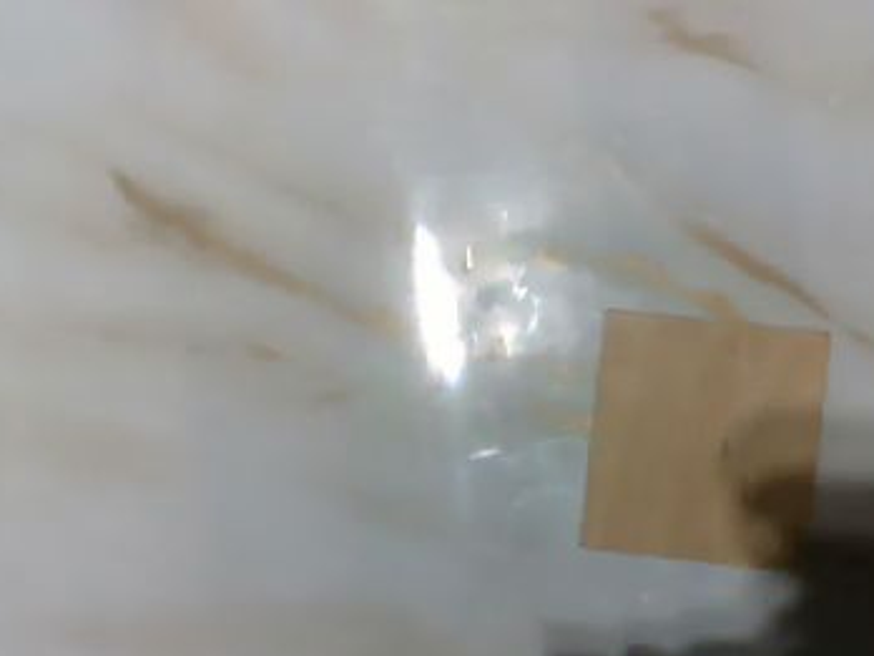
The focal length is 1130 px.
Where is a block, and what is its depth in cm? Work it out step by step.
Position in the image: (706, 403)
Edge pixels: (692, 558), (718, 323)
Apparent size = √((718 − 692)² + (558 − 323)²) = 236 px
Real size ≈ 5.9 cm
Distance = focal length × real size ÷ apparent size = 1130 × 5.9 ÷ 236 = 28.2 cm
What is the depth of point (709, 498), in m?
0.284
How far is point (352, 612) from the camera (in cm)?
34.5
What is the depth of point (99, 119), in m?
0.339
